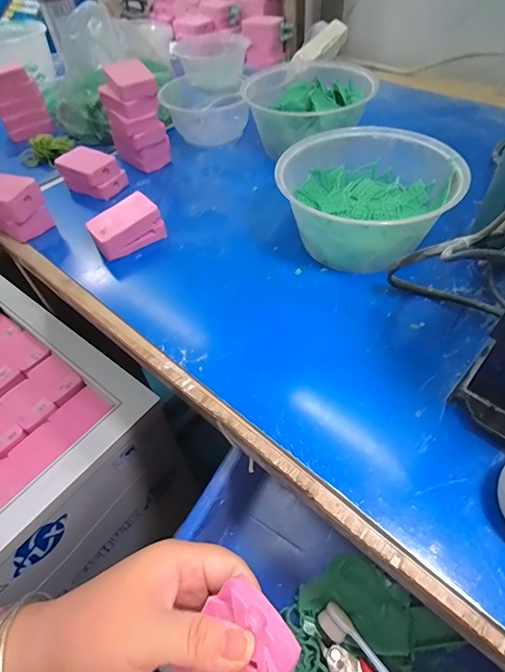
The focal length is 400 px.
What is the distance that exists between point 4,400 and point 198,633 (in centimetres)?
45.6

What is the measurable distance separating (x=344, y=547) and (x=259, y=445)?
0.152 m

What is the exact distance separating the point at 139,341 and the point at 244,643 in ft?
0.775

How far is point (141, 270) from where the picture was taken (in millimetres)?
425

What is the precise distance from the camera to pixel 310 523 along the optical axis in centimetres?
37.5

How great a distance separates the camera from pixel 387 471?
0.869 ft

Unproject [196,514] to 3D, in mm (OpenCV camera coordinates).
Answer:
(-46, 148, 331)

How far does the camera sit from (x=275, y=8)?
74.9 centimetres

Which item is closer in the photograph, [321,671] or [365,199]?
[321,671]

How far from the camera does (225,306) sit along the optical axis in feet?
1.220

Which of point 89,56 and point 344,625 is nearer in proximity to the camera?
point 344,625

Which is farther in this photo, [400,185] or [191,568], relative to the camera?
[400,185]

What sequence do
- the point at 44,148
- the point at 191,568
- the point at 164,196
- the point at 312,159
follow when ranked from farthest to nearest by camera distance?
the point at 44,148
the point at 164,196
the point at 312,159
the point at 191,568

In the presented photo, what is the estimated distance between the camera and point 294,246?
41.7 cm

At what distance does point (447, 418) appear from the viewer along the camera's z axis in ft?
0.937

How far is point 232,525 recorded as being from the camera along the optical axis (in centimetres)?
39.1

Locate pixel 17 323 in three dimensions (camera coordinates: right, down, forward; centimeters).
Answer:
(-35.9, -2.0, 60.9)

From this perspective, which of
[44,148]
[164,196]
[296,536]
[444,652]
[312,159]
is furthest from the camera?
[44,148]

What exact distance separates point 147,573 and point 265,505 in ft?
0.670

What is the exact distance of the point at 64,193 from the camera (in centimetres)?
51.9

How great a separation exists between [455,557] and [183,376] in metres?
0.220

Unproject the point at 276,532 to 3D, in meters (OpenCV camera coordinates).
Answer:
(0.023, 0.188, 0.380)

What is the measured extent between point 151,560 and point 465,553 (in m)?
0.179
